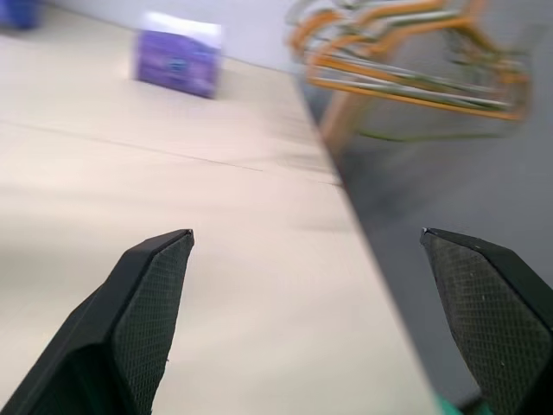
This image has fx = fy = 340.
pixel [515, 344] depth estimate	65 mm
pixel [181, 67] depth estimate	511 mm
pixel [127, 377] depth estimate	62 mm
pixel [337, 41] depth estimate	390 mm
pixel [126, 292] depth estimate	66 mm
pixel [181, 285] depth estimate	94 mm
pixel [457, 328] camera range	85 mm
